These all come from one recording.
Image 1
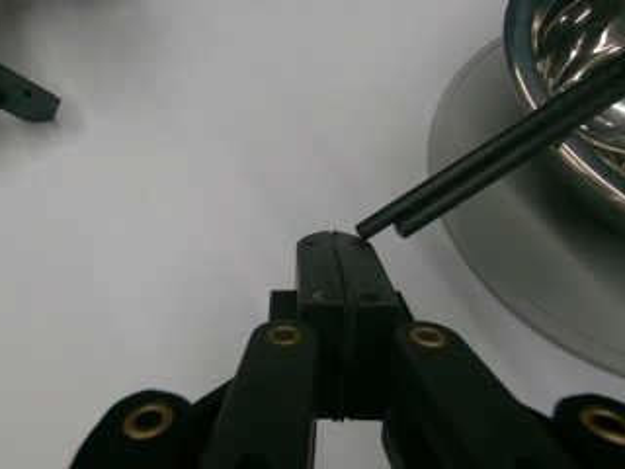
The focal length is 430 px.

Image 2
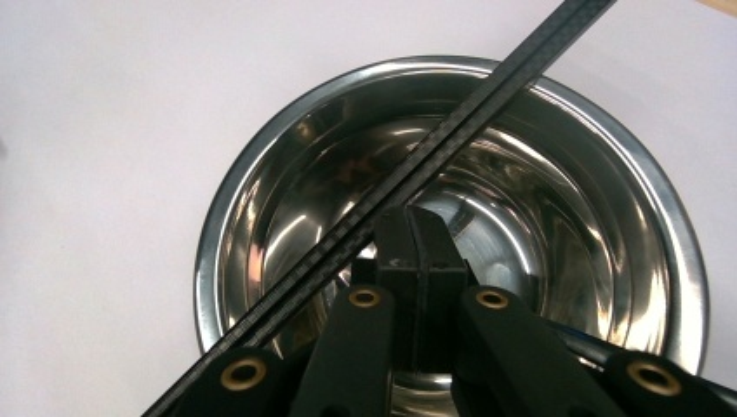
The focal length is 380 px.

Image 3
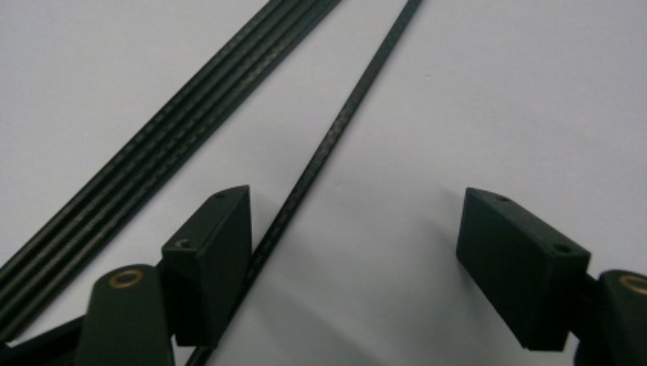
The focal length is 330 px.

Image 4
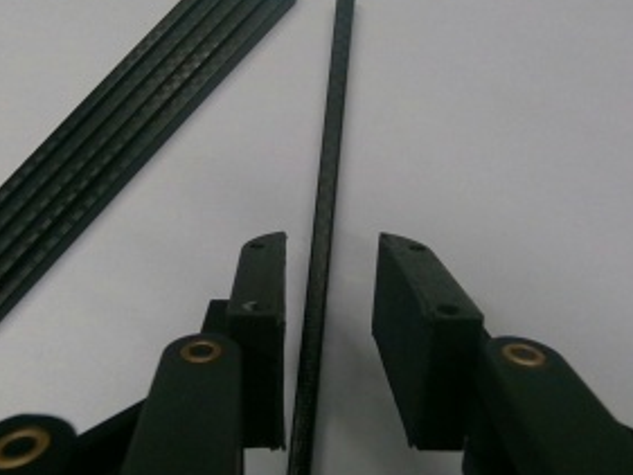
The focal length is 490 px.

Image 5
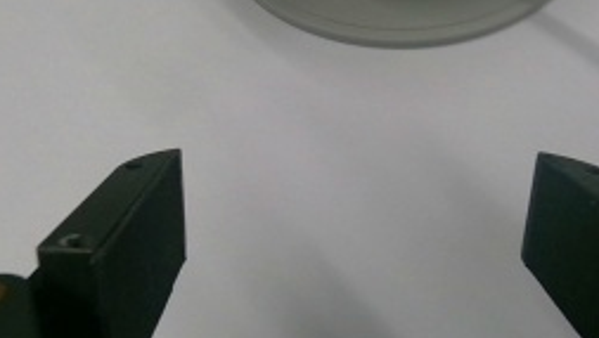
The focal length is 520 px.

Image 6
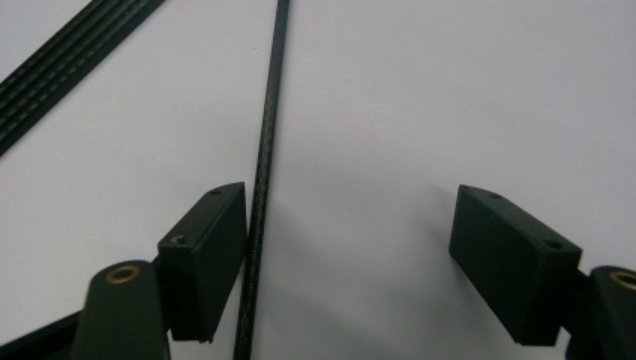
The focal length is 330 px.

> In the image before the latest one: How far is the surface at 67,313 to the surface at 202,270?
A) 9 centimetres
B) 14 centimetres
A
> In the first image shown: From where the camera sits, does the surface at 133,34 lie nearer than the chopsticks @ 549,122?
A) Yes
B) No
B
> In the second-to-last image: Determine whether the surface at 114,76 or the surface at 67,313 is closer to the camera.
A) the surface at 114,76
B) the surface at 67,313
B
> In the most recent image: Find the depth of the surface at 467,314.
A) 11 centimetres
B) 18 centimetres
A
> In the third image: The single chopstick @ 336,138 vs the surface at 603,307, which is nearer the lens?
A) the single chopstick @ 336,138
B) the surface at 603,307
B
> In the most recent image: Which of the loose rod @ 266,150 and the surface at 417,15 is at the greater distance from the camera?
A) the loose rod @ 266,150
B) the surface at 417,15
B
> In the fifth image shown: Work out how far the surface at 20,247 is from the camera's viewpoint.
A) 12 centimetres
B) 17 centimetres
B
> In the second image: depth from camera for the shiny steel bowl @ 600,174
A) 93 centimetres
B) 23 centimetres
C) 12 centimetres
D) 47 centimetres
C
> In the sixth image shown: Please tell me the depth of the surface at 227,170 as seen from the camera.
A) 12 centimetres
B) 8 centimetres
A
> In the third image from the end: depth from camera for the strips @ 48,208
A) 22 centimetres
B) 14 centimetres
B
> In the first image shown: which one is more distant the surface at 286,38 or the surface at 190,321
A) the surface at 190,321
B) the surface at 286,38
B
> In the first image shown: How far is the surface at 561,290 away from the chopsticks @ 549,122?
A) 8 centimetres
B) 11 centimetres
A
